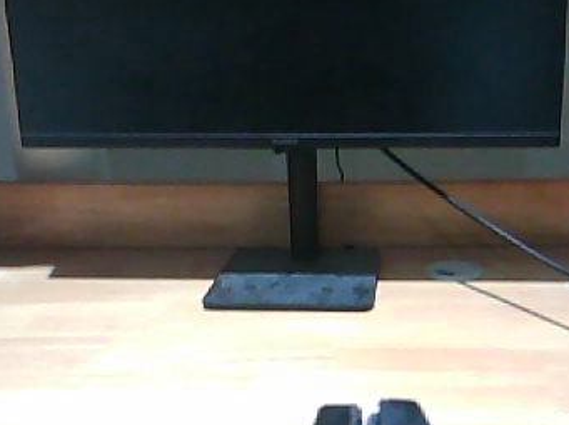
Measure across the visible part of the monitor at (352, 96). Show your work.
Actual size ≈ 53.0 cm
Edges: (15, 96), (561, 96)
Apparent size = 561 - 15 = 546 px
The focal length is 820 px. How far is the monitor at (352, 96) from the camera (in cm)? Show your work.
Depth = focal length * actual size / apparent size = 820 * 53.0 / 546 = 79.6 cm
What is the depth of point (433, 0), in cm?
78.1
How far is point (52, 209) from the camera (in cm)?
100.4
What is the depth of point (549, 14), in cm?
77.9
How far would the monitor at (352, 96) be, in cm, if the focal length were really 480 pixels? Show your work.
Depth = focal length * actual size / apparent size = 480 * 53.0 / 546 = 46.6 cm
